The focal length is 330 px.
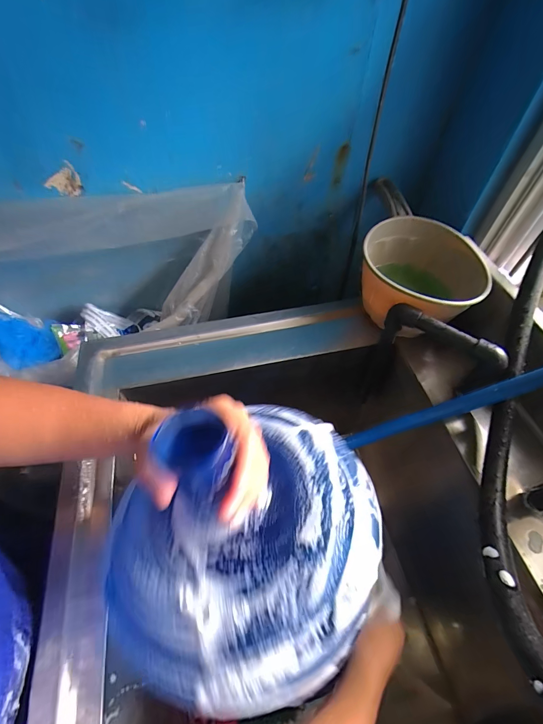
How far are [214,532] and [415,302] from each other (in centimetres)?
38.4

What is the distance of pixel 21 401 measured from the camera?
0.31 meters

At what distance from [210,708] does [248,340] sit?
40.8cm

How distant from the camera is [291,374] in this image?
0.53 metres

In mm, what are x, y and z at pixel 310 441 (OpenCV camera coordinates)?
(38, 78, 322)

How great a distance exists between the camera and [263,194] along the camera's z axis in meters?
0.57

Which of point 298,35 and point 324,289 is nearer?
point 298,35

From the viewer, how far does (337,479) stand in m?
0.30

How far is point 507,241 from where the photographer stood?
55.6 centimetres

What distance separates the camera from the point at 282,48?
41.9cm

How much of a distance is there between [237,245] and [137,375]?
0.27 metres

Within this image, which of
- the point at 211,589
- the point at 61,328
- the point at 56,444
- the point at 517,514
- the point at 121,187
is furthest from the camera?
the point at 61,328

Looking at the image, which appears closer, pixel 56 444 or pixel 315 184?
pixel 56 444

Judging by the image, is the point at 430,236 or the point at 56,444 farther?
the point at 430,236

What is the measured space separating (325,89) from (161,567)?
0.62 metres

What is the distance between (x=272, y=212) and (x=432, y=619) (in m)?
0.78

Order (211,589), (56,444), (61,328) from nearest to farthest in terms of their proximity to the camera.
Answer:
(211,589)
(56,444)
(61,328)

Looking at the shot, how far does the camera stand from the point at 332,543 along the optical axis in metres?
0.26

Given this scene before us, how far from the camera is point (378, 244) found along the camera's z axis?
0.54 m

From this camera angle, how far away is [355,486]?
12.00 inches

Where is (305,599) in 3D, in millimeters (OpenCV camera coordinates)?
(25, 171, 239)

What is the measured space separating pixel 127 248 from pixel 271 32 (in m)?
0.34

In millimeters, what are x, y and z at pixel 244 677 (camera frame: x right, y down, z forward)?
(-19, 217, 228)
